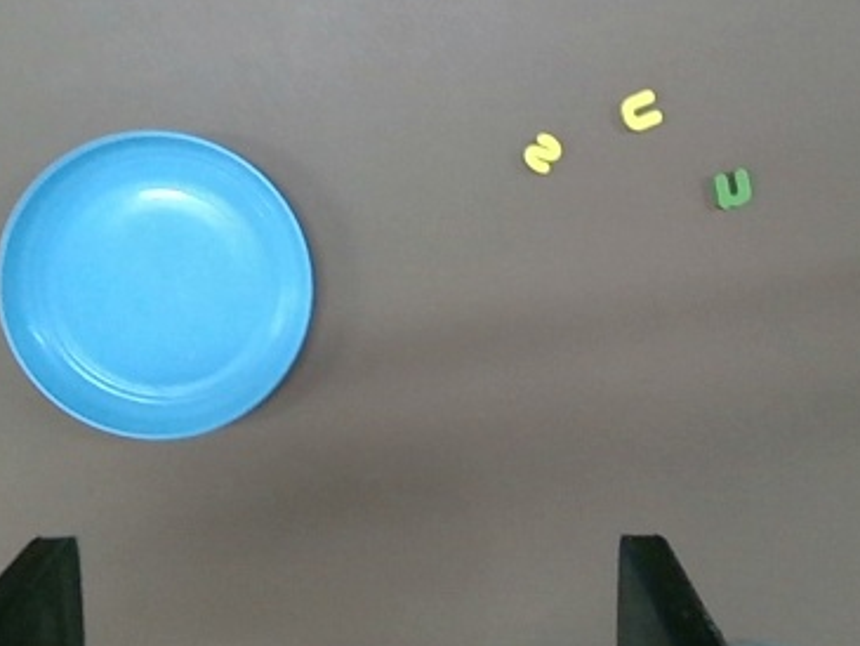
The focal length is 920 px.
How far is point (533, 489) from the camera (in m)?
0.632
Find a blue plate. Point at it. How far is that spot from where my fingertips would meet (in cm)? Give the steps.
Where the fingertips would meet: at (353, 556), depth ≈ 16.4 cm
Blue plate: at (154, 284), depth ≈ 59.6 cm
Forward = object depth - fingertip depth = 59.6 - 16.4 = 43.2 cm
Right of the fingertips ≈ -15.7 cm
Down from the fingertips ≈ -1.4 cm
Distance = √(forward² + right² + down²) = √(43.2² + (-15.7)² + (-1.4)²) = 46.0 cm
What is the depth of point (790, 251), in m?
0.627
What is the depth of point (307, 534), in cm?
62.5
